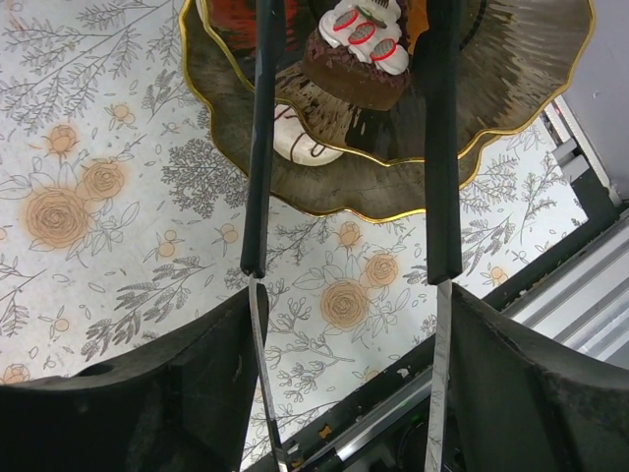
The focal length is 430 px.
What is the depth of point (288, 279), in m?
0.334
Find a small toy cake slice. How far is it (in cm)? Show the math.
Pixel: (356, 61)
Edge pixels: (305, 55), (408, 55)
Size in pixels = 408 − 305 = 103 px
True size ≈ 4.6 cm
Distance from the camera = focal length × true size / size in pixels = 430 × 4.6 / 103 = 19.2 cm
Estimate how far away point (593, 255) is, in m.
0.392
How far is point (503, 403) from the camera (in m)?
0.087
